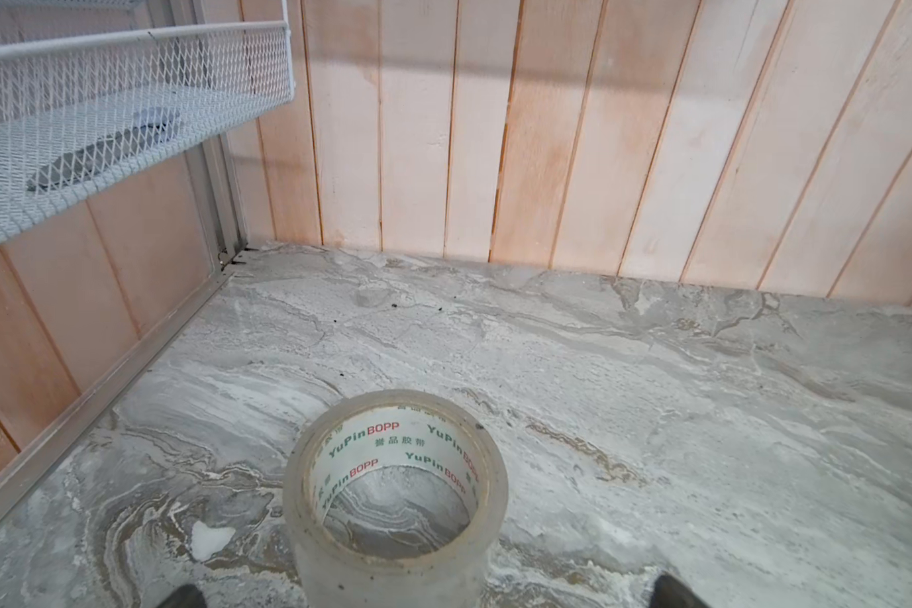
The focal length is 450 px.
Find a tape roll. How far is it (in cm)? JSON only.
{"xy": [393, 601], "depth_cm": 15.9}
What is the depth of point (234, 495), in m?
0.232
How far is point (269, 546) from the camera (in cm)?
21.1
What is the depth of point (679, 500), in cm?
24.3
